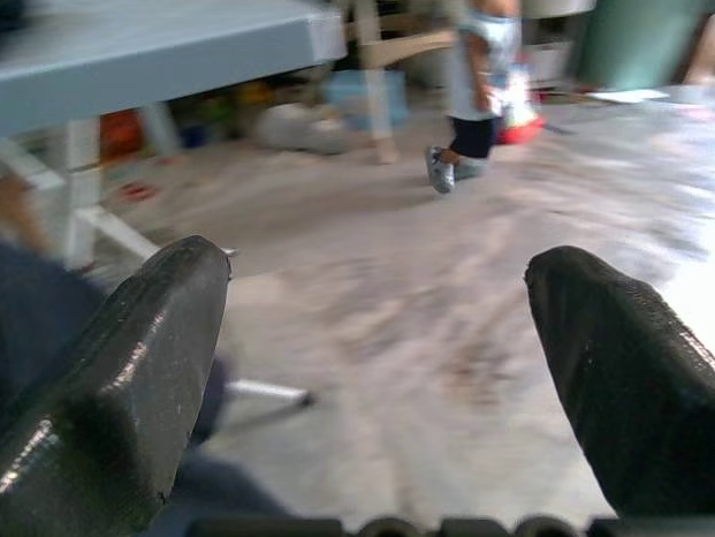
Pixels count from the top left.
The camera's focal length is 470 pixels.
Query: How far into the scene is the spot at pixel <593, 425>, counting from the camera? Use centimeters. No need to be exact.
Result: roughly 8 centimeters
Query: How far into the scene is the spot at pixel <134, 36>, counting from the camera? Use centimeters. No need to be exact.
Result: roughly 39 centimeters
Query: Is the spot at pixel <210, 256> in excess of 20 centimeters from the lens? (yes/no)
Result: no
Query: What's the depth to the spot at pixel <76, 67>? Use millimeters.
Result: roughly 382 millimeters
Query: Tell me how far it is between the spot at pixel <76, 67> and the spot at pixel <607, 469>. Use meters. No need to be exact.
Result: roughly 0.46 meters
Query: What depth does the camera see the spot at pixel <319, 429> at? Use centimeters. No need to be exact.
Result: roughly 93 centimeters
